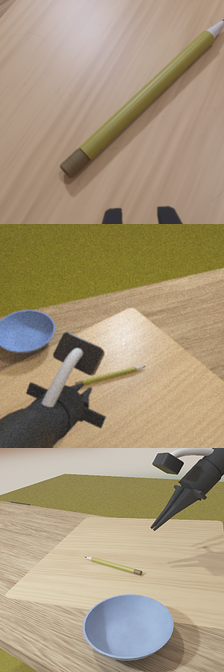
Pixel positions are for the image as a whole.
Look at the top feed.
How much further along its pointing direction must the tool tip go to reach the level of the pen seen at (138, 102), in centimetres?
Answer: 10.1 centimetres
